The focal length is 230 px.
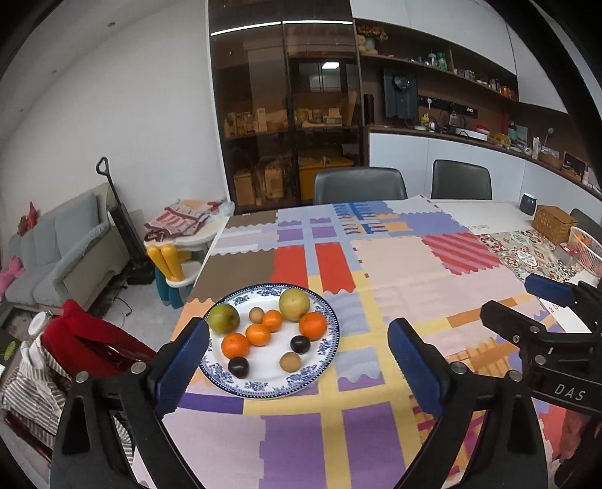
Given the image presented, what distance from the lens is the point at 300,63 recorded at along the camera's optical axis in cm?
100.3

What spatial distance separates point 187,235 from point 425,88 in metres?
2.001

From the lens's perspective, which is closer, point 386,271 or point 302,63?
point 386,271

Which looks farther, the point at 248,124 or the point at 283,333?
the point at 248,124

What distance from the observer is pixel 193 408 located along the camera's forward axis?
229 millimetres

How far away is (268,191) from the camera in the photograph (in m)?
1.450

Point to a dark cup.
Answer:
(528, 203)

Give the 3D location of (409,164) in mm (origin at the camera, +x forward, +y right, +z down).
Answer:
(1176, 658, -541)

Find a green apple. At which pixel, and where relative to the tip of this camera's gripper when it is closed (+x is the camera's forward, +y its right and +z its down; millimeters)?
(223, 318), offset (183, -107, 56)

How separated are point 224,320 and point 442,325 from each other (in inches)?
13.28

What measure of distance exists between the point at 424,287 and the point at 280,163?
49.51 inches

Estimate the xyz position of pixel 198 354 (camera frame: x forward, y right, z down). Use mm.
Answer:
(95, -47, 46)

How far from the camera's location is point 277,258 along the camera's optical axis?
514 millimetres

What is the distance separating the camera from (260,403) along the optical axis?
0.240 meters

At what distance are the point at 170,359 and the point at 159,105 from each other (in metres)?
1.878

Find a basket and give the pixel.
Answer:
(587,251)

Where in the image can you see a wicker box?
(556, 221)

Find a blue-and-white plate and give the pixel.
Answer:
[319, 361]

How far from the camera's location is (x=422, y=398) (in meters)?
0.067

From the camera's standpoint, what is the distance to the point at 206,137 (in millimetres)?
1399

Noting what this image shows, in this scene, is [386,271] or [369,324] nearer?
[369,324]

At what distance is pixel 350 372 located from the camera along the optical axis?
0.883 ft

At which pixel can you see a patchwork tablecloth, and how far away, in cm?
(394,271), 43.8 cm
